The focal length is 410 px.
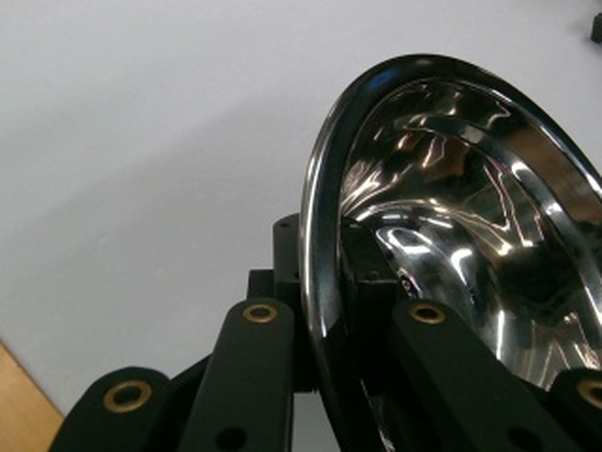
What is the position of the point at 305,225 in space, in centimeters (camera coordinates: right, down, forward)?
(0.1, 0.0, 8.2)

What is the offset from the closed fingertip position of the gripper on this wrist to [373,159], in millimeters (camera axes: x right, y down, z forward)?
(22, -32, 39)

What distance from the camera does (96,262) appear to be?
6.20 inches

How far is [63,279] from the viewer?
152mm

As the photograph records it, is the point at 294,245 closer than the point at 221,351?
No

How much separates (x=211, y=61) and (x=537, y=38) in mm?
243

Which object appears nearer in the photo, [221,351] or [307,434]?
[221,351]

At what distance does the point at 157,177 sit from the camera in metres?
0.178

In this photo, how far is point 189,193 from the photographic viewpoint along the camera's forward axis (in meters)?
0.180

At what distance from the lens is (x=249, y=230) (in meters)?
0.181

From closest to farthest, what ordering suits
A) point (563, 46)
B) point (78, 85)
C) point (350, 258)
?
point (350, 258) < point (78, 85) < point (563, 46)

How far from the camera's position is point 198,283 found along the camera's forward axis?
0.166m

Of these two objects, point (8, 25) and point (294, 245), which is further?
point (8, 25)

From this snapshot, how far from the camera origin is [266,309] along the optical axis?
0.252ft

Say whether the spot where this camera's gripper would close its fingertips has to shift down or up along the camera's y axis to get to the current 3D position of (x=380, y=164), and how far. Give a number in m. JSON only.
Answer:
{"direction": "up", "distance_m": 0.031}

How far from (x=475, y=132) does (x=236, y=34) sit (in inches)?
5.41

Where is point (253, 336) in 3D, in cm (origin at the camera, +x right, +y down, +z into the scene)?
(-0.8, 1.8, 6.8)

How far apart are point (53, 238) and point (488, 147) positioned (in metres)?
0.178

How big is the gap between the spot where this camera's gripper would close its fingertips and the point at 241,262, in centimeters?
6.9

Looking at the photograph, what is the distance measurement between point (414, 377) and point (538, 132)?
0.462 ft

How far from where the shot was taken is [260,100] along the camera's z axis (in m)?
0.210

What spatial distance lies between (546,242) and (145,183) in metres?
0.170

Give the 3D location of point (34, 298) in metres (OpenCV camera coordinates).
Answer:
(-0.099, 0.027, 0.146)

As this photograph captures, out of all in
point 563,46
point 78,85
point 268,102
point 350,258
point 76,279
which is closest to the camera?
point 350,258

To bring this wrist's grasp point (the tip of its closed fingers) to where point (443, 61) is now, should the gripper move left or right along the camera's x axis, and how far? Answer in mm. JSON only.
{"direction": "right", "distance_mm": 41}

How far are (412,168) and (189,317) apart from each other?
108 mm

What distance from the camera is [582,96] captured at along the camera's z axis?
292 millimetres
